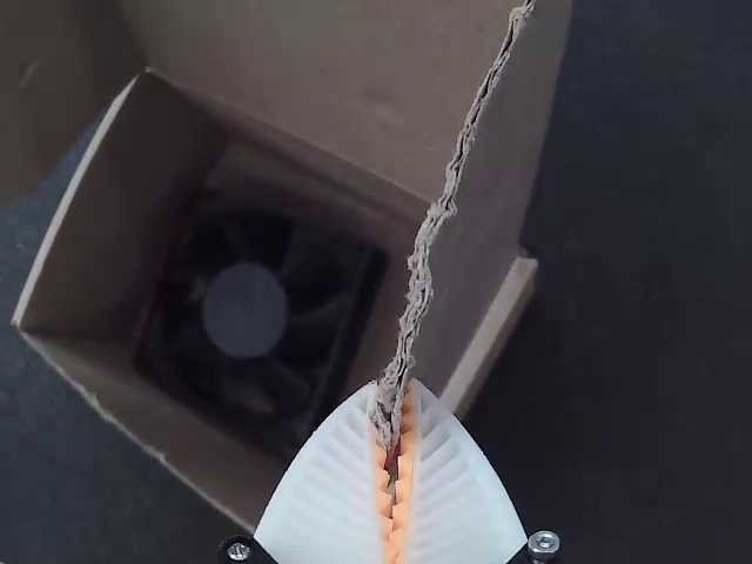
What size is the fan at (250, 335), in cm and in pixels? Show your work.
Actual size ≈ 9.9 cm
Opposite edges: (221, 423), (290, 219)
Apparent size = √((290 − 221)² + (423 − 219)²) = 215 px
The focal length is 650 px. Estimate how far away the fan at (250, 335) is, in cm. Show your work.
Distance = focal length × actual size / apparent size = 650 × 9.9 / 215 = 29.9 cm
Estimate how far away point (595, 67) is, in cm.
28.8
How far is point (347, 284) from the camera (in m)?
0.278
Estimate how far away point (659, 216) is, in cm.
27.4
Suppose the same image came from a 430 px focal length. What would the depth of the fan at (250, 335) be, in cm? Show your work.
Distance = focal length × actual size / apparent size = 430 × 9.9 / 215 = 19.8 cm
